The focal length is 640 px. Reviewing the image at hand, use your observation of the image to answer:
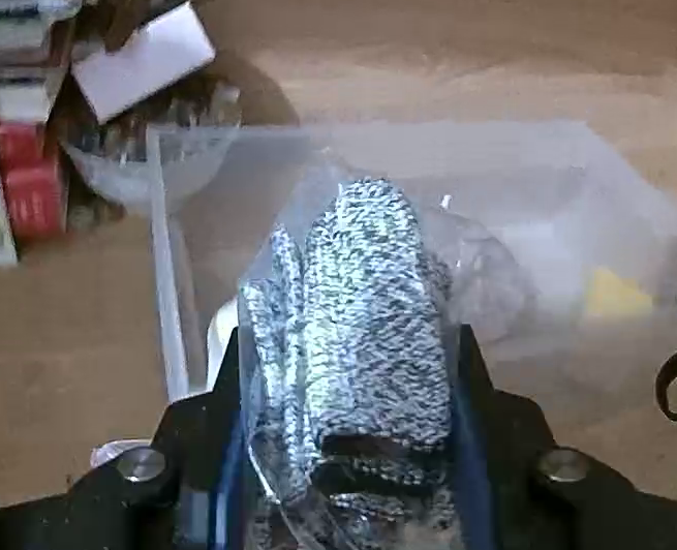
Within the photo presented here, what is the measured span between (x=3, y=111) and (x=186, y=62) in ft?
0.328

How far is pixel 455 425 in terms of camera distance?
97mm

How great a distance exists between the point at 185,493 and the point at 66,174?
0.289 metres

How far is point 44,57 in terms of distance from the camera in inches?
10.20

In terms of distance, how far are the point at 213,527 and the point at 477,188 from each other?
323 millimetres

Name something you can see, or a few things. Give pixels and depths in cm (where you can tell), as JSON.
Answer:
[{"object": "yellow sponge", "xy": [614, 294], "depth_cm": 33.3}, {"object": "clear plastic bag", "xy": [356, 335]}, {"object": "clear plastic bin", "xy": [170, 263]}]

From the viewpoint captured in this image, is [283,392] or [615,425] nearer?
[283,392]

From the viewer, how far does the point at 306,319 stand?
0.357 ft

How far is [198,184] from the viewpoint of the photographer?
31.4 centimetres

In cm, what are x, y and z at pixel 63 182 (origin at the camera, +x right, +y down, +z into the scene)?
(-14.7, -4.6, 31.5)

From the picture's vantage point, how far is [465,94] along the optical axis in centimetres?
46.8

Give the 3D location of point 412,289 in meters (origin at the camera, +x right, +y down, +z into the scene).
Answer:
(0.013, 0.003, 0.110)

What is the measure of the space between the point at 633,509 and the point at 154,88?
1.000ft

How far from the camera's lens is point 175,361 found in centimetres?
18.9

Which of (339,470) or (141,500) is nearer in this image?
(141,500)

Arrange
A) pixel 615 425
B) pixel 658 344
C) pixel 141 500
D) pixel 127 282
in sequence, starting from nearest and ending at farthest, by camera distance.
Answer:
pixel 141 500 → pixel 658 344 → pixel 615 425 → pixel 127 282

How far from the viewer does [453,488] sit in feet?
0.318

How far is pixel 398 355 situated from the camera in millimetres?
103
